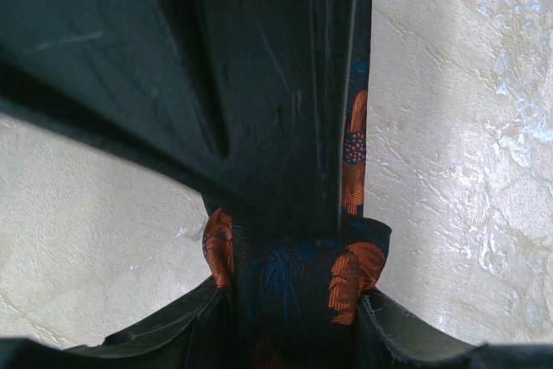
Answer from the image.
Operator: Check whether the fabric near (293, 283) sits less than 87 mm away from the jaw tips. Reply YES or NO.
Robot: YES
